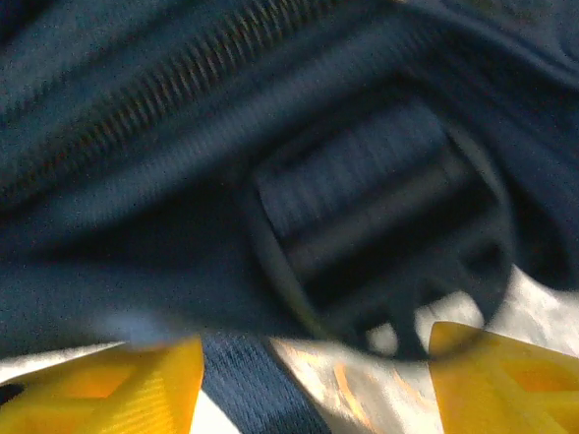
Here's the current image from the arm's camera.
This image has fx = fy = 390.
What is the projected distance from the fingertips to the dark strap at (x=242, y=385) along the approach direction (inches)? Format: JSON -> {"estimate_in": 0.4}
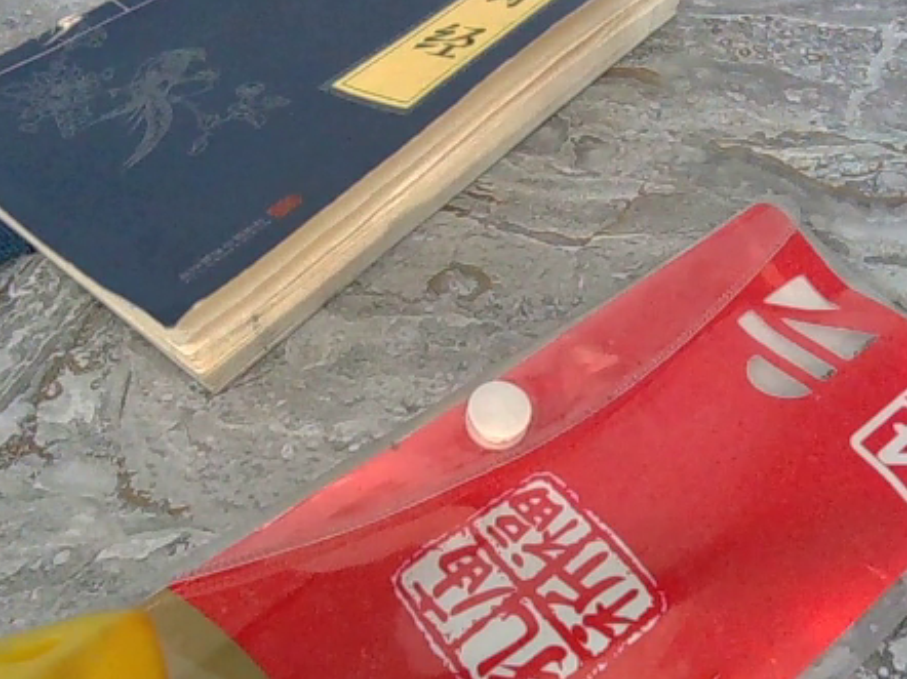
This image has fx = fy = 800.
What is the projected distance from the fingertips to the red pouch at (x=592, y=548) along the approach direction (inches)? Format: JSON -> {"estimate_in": 1.7}
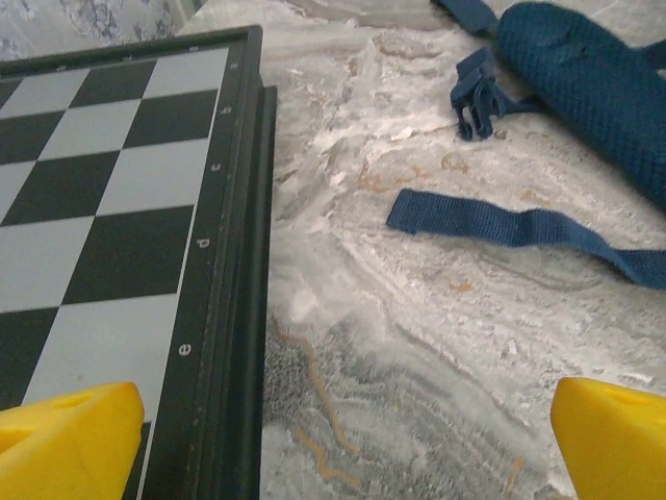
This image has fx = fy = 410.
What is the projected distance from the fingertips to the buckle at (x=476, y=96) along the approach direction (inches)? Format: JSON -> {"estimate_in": 6.3}
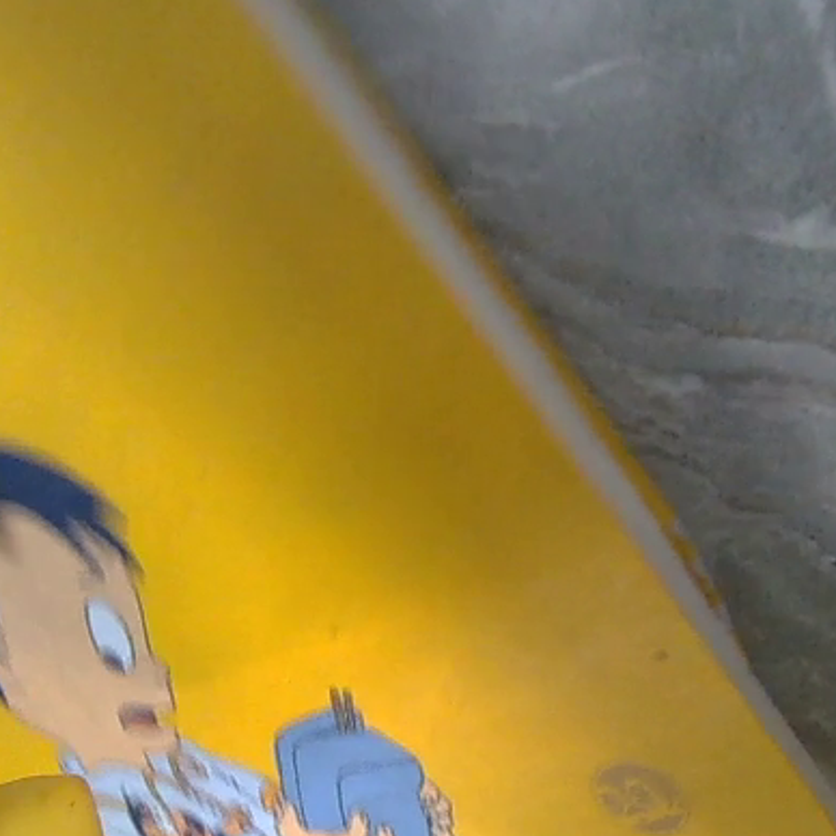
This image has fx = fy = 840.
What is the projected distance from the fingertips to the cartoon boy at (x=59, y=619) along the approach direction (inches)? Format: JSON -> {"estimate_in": 0.9}
